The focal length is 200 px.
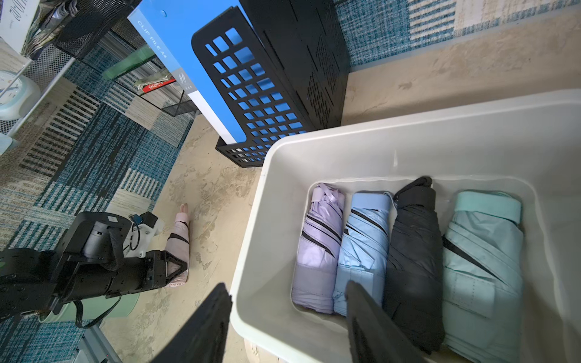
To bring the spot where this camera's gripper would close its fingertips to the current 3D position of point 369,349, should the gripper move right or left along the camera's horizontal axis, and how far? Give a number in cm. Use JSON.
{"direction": "right", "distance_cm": 2.9}

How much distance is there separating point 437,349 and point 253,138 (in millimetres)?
363

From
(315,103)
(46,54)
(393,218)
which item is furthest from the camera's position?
(46,54)

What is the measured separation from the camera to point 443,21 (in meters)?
0.37

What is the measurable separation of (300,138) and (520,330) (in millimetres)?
268

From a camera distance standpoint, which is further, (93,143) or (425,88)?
(93,143)

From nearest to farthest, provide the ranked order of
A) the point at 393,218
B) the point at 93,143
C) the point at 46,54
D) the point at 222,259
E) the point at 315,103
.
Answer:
the point at 393,218 < the point at 315,103 < the point at 222,259 < the point at 46,54 < the point at 93,143

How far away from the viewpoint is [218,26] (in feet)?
0.69

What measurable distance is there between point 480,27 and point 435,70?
100mm

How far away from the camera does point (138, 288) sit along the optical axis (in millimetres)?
372

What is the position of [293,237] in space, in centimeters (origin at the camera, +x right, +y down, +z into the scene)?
(1.0, 8.0, 30.7)

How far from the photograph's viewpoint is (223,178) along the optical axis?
1.833 feet

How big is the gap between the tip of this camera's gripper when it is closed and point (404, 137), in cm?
19.9

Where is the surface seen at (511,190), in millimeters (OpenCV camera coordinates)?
(247, 11, 224)

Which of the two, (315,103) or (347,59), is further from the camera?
(347,59)

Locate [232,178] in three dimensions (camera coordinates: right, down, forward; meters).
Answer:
(-0.145, -0.003, 0.539)

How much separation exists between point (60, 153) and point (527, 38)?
103.1 cm

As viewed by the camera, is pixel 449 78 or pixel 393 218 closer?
pixel 393 218

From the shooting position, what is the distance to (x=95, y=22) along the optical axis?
0.39m

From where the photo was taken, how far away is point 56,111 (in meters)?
0.56

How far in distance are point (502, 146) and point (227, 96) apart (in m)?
0.33

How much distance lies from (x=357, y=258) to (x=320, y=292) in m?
0.06

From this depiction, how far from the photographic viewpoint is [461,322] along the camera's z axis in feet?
0.64

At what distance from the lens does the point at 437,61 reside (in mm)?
366

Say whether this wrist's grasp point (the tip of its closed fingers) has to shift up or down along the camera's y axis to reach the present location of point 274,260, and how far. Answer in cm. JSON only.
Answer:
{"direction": "down", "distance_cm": 4.8}

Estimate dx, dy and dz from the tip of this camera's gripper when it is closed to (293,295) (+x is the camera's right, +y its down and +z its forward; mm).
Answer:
(8, 96, 183)

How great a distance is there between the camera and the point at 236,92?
28.9 cm
